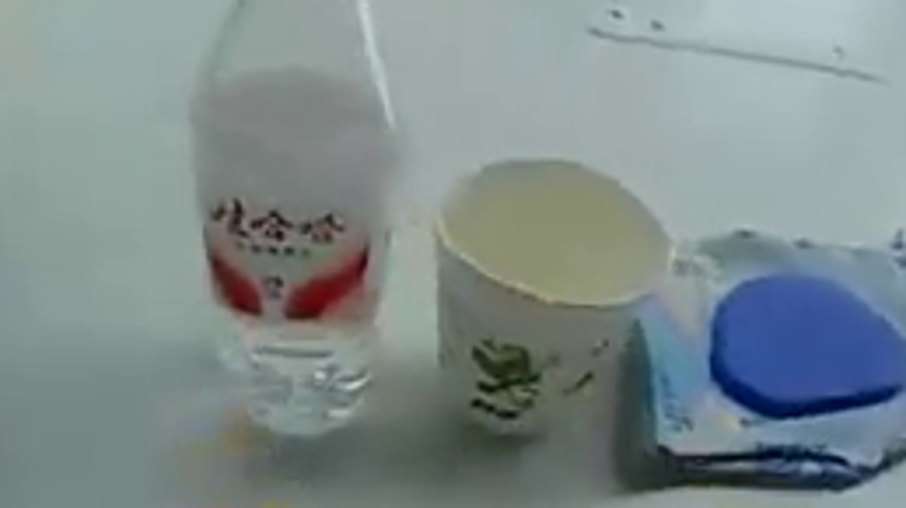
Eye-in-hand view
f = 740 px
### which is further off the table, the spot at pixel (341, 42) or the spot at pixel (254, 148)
The spot at pixel (341, 42).

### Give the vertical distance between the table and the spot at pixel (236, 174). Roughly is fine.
4 inches.

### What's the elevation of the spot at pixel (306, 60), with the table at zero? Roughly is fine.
5 inches.

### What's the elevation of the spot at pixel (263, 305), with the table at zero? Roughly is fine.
3 inches.

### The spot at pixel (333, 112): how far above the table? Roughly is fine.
5 inches.

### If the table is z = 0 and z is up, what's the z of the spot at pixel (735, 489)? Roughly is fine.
0 inches.

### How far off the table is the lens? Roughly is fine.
9 inches.

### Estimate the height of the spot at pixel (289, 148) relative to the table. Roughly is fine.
5 inches.

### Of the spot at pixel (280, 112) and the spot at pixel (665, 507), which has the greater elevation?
The spot at pixel (280, 112).

